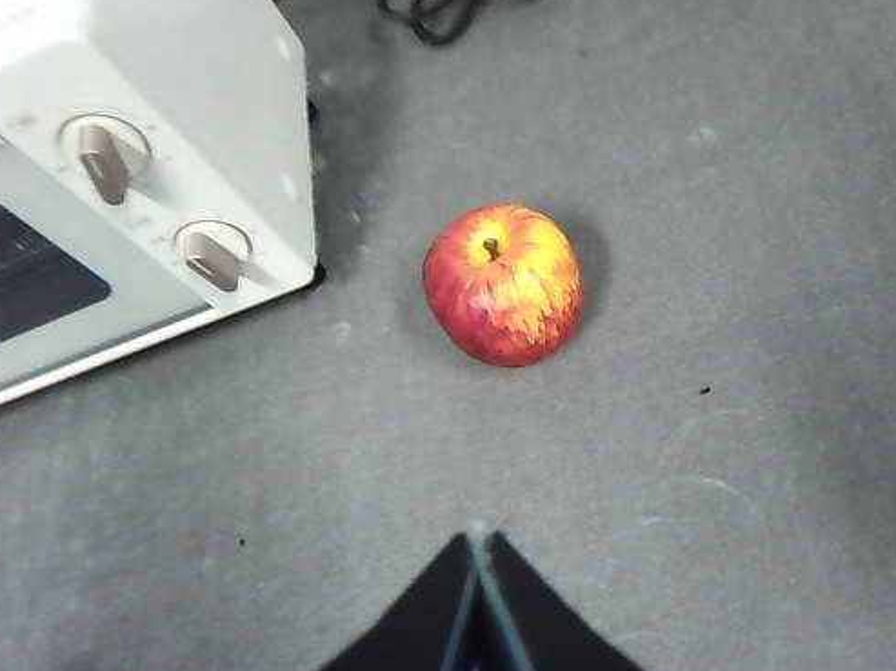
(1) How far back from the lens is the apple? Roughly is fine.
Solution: Roughly 367 millimeters
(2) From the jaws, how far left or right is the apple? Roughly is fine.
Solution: Right: 9 millimeters
